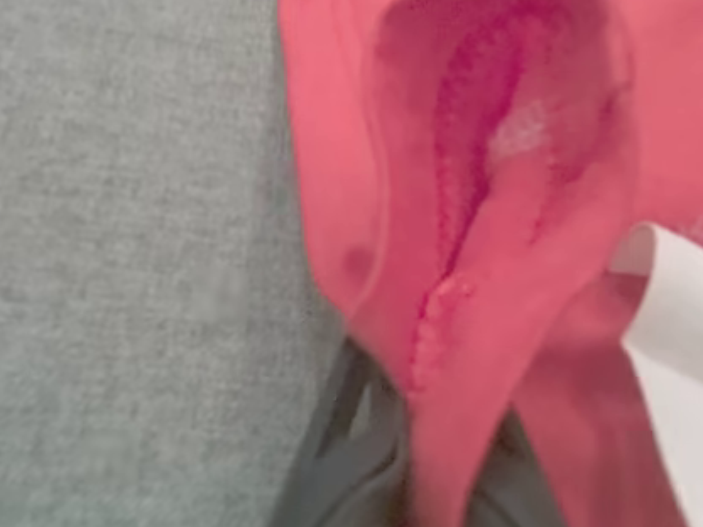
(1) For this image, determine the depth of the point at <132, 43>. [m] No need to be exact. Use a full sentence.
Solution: The camera sees the point at <132, 43> at a depth of 0.17 m.
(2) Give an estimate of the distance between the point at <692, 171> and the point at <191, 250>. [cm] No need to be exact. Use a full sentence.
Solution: The Euclidean distance from the point at <692, 171> to the point at <191, 250> measures 11 cm.
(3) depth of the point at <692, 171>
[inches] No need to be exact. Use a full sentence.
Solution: The z-distance from the camera to the point at <692, 171> is 7 in.
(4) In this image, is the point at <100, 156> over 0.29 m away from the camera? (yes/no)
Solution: No.
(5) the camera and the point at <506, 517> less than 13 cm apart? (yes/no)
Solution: Yes.
